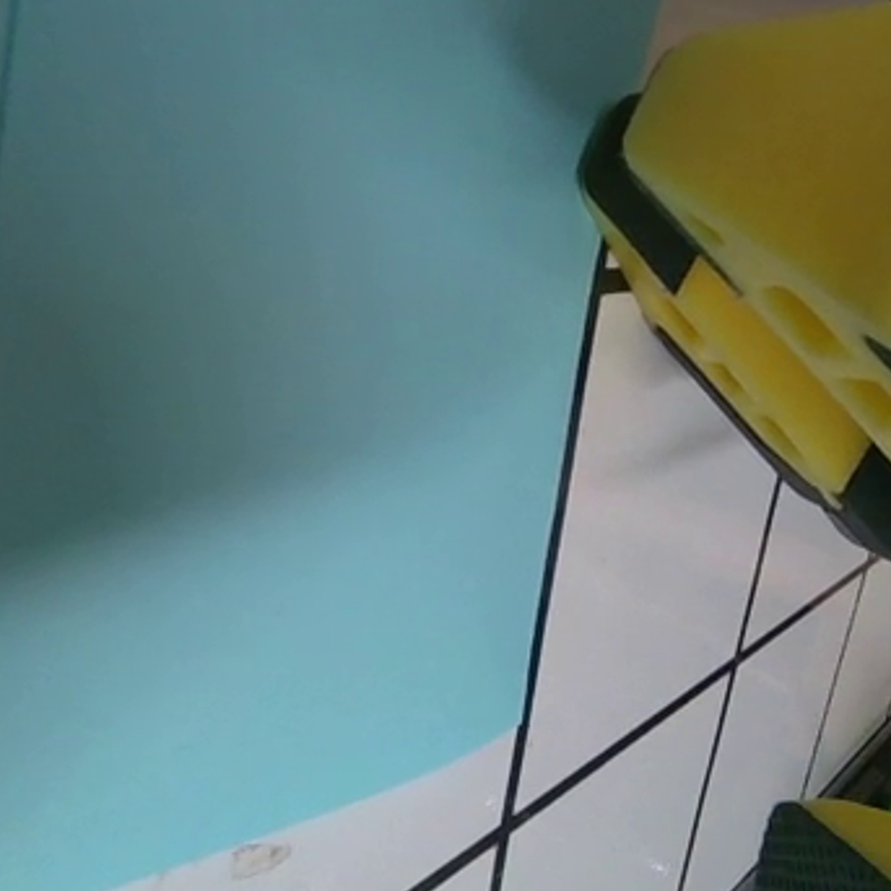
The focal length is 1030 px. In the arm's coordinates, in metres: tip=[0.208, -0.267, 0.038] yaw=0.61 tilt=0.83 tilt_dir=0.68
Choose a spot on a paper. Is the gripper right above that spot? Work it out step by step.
Paper: pixel (279, 258)
Going straight down, the gripper lands at: (142, 710)
Gap right in the image ≈ 0.021 m
Gap up in the image ≈ 0.046 m
Image right, in the arm's axes = (cos(yaw), sin(yaw)) = (cos(0.61), sin(0.61)) = (0.820, 0.573)
Image up, in the arm's axes = (-sin(yaw), cos(yaw)) = (-0.573, 0.820)
Move = gap right · image right + gap up · image up = 0.021 · (0.820, 0.573) + 0.046 · (-0.573, 0.820) = (-0.009, 0.050) m
Goal = tip + move = (0.208, -0.267) + (-0.009, 0.050) = (0.199, -0.217) m
Distance to move = √((-0.009)² + 0.050²) = 0.051 m
Lined up (within 0.02 m)? 0.051 ≥ 0.02, so no
